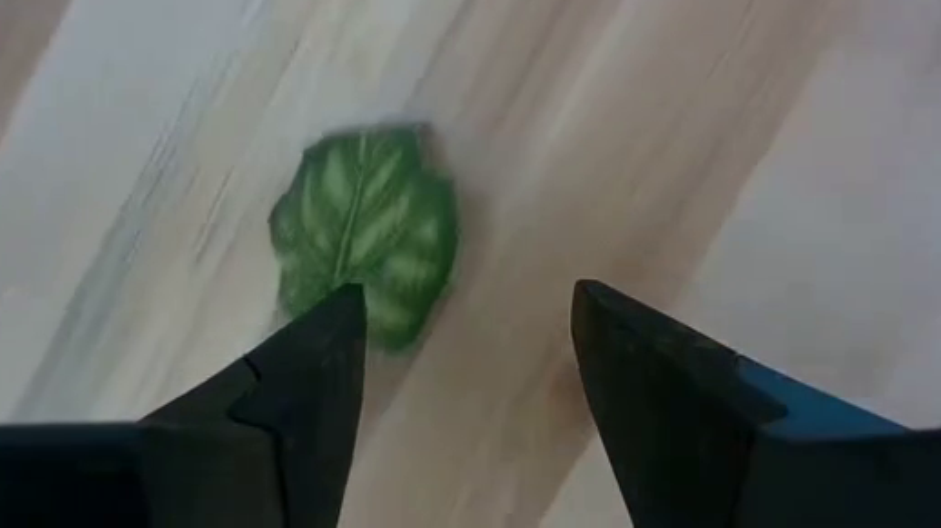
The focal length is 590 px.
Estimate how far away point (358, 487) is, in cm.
14.2
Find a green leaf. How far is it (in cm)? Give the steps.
Location: (367, 231)
Opposite edges: (359, 130), (369, 340)
Span in pixels = √((369 − 359)² + (340 − 130)²) = 210 px
Physical span ≈ 4.8 cm
Distance from the camera = focal length × physical span / span in pixels = 590 × 4.8 / 210 = 13.5 cm
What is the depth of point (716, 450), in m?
0.06
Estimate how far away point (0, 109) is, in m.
0.16
